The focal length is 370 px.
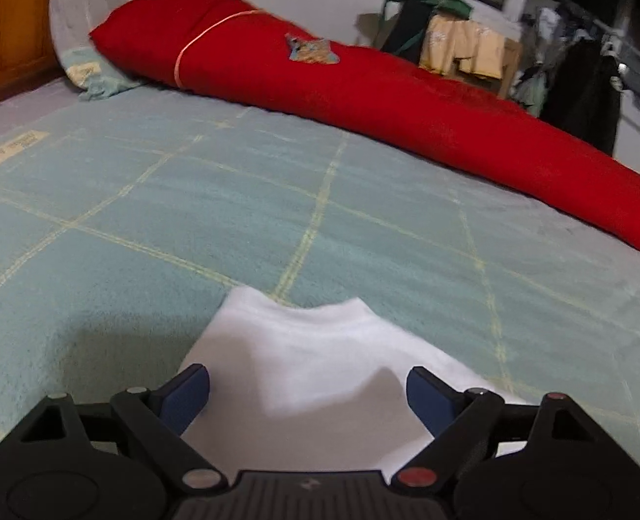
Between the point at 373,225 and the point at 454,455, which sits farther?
the point at 373,225

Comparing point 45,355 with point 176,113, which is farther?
point 176,113

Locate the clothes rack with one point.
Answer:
[608, 51]

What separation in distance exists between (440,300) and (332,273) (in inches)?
3.17

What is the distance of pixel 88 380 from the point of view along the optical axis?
0.139 m

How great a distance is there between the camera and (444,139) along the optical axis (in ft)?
1.605

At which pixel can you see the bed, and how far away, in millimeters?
[165, 228], 244 millimeters

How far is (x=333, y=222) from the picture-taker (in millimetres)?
301

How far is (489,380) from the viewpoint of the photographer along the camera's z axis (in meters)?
0.200

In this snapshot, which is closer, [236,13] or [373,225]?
[373,225]

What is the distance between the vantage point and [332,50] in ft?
1.838

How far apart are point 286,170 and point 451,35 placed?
138.8 centimetres

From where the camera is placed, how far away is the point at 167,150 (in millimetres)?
351

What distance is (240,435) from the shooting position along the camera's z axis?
0.124m

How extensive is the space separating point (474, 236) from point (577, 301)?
13.4cm

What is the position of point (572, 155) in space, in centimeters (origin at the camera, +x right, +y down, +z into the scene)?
(46.0, -19.7, 52.8)

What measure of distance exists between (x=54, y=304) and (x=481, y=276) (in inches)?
12.44

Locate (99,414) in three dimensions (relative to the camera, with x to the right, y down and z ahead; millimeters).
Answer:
(-57, 39, 76)

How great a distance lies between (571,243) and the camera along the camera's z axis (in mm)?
426
